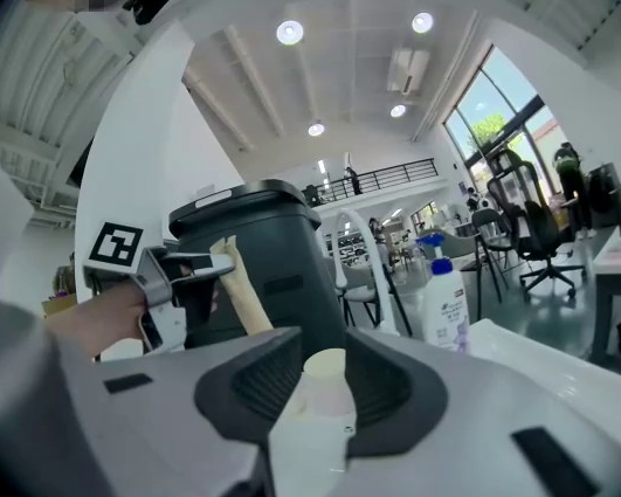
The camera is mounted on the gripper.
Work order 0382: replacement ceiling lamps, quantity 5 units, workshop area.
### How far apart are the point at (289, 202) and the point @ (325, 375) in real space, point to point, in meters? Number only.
0.49

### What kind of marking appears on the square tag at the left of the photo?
A black-and-white blocky code pattern

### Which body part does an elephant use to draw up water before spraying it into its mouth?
An elephant uses its trunk to draw up water.

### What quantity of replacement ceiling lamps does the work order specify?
5 units

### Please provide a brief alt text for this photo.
Gripper view of a bright, high-ceilinged workspace

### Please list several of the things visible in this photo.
The photo shows gripper jaws, a dark bin, a white bottle with a blue top, chairs, ceiling lights and large windows.

